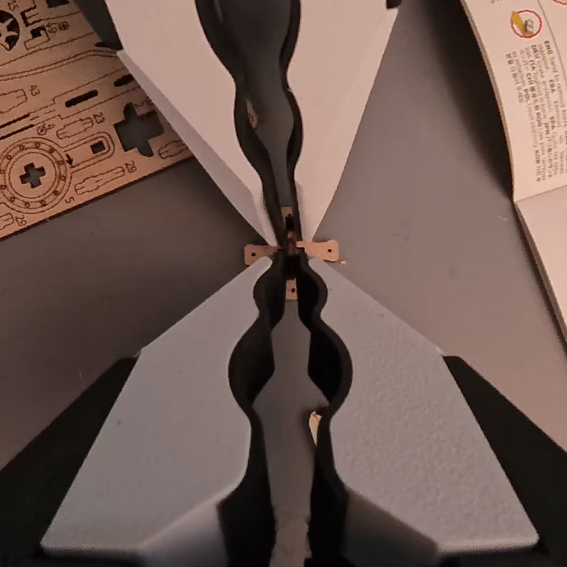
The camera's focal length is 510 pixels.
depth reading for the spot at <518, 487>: 69 mm
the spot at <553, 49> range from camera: 150 mm
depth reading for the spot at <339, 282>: 118 mm
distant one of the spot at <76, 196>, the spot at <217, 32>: the spot at <76, 196>
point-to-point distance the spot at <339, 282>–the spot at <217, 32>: 64 mm
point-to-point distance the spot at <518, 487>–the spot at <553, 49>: 134 mm
